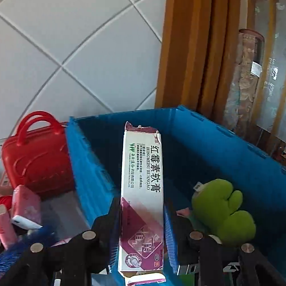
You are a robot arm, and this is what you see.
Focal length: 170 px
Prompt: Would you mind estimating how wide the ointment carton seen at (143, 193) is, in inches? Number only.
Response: 1.1

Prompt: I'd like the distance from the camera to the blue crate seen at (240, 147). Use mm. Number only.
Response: 416

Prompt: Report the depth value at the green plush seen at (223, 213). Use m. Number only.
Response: 0.384

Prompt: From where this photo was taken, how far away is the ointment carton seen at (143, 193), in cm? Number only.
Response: 11.0

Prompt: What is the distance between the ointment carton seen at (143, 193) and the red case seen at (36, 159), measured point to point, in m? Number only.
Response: 0.471

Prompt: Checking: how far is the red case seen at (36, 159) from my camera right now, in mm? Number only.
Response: 461

